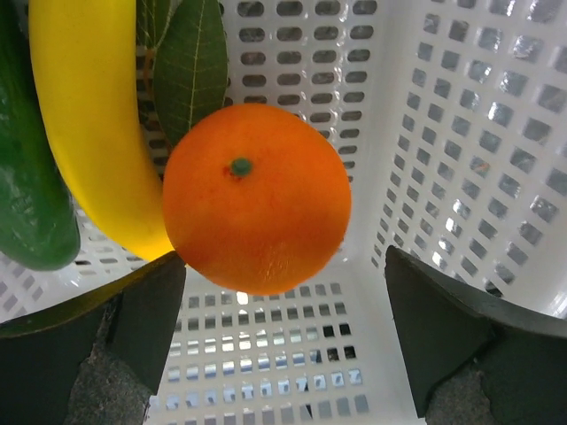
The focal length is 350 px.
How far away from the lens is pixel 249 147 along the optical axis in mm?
118

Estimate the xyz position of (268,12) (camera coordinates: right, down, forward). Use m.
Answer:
(-0.008, -0.081, 0.139)

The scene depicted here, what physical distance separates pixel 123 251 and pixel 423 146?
175mm

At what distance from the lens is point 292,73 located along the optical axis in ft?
0.513

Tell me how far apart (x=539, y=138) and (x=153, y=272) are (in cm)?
13.0

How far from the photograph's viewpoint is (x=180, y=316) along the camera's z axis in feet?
0.719

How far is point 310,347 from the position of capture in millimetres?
209

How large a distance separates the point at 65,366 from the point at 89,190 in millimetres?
84

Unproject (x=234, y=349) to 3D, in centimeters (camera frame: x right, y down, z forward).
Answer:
(-3.3, 8.2, 20.8)

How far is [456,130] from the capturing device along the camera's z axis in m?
0.137

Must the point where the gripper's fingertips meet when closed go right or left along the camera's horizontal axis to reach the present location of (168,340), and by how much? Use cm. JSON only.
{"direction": "left", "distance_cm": 4.3}

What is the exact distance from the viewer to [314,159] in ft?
0.393

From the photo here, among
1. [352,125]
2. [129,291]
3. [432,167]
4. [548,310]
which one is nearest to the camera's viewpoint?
[129,291]

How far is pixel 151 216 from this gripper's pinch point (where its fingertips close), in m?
0.062

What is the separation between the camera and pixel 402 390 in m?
0.189

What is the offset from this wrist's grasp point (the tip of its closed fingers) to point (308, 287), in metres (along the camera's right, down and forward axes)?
(0.015, 0.031, 0.084)

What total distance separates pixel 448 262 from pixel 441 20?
10.0 cm

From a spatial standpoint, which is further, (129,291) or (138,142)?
(138,142)

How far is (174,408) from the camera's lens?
0.607ft

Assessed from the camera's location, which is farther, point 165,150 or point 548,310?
point 165,150

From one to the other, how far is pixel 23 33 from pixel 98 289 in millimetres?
93

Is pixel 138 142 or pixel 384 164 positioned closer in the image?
pixel 138 142

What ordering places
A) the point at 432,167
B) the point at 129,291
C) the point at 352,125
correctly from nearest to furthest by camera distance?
the point at 129,291 → the point at 432,167 → the point at 352,125

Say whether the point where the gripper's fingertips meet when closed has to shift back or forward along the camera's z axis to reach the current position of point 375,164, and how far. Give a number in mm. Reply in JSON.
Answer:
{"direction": "forward", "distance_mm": 40}

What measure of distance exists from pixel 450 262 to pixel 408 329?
0.163 feet

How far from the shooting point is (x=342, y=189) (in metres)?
0.125

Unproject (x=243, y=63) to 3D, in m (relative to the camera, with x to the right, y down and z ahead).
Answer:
(-0.020, -0.066, 0.151)
